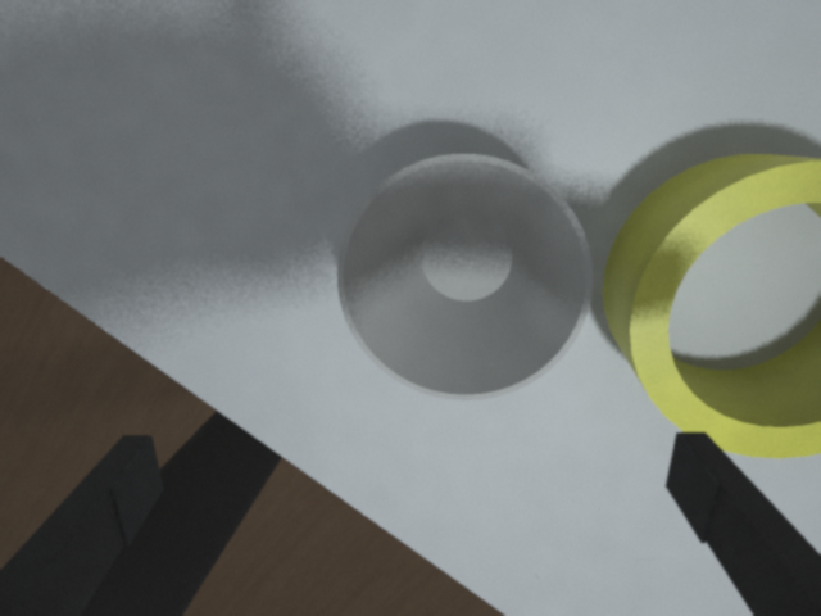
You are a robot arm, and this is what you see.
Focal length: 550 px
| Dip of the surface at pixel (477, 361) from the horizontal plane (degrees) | 63 |
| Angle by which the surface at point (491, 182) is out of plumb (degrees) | 27 |
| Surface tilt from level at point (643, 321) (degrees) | 0 |
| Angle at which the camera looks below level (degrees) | 71 |
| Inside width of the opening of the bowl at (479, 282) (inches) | 3 |
